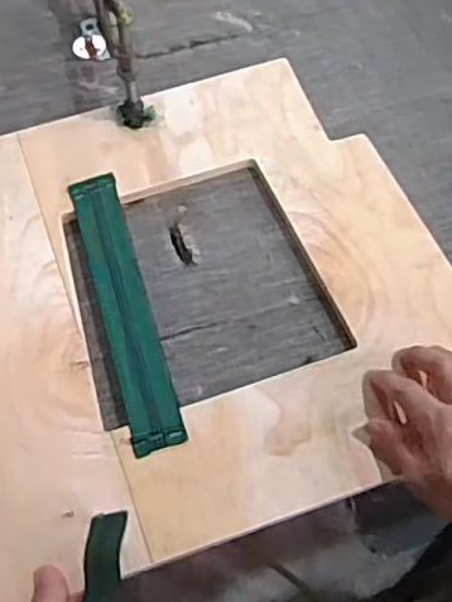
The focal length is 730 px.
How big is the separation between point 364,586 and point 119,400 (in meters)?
0.591

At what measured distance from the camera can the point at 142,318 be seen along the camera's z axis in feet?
2.236

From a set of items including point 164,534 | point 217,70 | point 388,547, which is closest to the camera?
point 164,534

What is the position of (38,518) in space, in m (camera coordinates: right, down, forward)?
(-0.154, 0.179, 0.598)

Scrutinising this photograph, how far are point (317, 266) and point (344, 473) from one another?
0.659ft

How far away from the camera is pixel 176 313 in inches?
27.29

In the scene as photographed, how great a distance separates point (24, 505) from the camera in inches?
23.76

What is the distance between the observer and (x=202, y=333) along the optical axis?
70.2cm

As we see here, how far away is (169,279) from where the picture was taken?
0.711 meters

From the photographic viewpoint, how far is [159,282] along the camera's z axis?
27.90 inches

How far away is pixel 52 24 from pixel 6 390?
46.5cm

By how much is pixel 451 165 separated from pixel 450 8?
225 millimetres

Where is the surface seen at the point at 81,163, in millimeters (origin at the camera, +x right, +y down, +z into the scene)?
(-149, -142, 759)

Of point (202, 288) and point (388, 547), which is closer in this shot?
point (202, 288)

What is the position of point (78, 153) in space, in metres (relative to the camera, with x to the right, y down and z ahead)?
(-0.153, -0.153, 0.764)

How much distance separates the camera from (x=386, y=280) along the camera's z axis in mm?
689

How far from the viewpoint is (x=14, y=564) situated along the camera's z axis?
1.904 feet

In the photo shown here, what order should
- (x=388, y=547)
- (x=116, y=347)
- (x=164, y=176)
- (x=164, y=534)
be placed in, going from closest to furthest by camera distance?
(x=164, y=534)
(x=116, y=347)
(x=164, y=176)
(x=388, y=547)

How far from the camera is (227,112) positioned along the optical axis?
0.792m

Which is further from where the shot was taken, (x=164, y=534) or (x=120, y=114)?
(x=120, y=114)

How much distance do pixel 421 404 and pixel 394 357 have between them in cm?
7.9

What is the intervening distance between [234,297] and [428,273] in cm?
18.6

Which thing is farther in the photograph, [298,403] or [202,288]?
[202,288]
